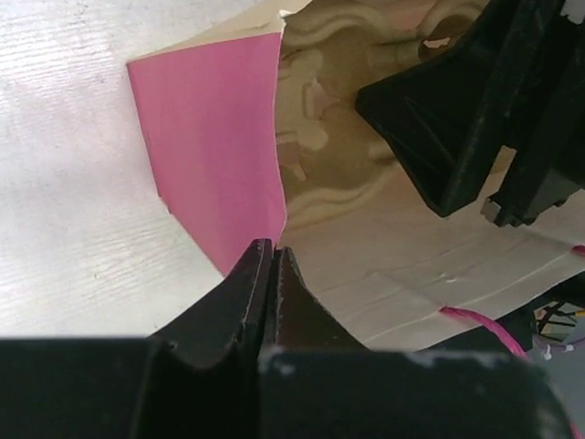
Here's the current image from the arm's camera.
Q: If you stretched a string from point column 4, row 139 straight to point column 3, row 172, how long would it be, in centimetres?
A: 2.3
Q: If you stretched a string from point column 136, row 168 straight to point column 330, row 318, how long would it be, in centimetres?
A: 32.3
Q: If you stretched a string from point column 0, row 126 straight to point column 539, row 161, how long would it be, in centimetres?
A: 33.8
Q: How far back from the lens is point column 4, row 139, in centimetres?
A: 33.8
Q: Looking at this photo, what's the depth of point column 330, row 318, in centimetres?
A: 8.9
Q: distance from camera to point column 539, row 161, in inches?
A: 6.3
